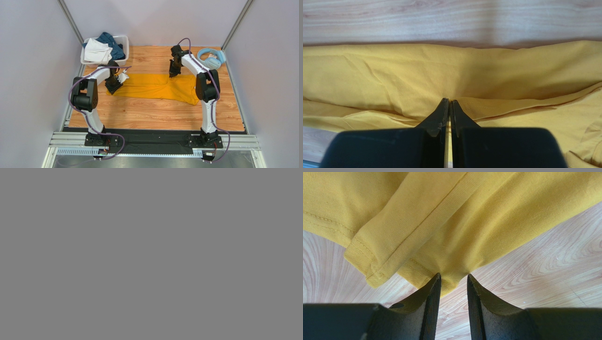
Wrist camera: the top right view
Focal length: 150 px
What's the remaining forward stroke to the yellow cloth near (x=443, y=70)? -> around 4.7 cm
